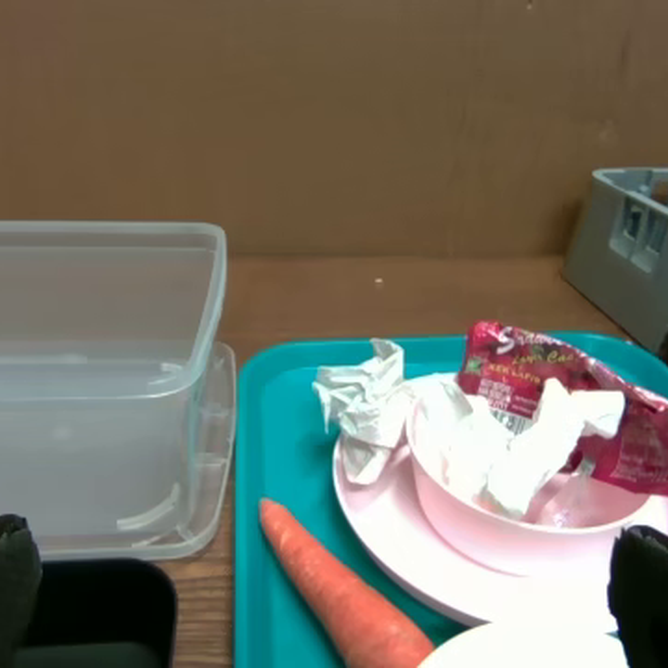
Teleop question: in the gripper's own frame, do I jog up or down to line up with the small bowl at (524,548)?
down

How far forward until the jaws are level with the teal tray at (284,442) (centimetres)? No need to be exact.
23 cm

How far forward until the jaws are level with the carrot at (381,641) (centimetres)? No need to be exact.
8 cm

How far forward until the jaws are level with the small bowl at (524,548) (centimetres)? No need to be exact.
12 cm

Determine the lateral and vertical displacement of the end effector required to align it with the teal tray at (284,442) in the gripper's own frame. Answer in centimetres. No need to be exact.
left by 2 cm, then down by 15 cm

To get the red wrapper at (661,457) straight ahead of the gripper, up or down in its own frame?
down

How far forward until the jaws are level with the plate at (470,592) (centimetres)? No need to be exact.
11 cm

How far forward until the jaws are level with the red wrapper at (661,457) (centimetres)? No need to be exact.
14 cm

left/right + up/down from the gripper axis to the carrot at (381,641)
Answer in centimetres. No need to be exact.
right by 2 cm, then down by 13 cm

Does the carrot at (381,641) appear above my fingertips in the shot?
no

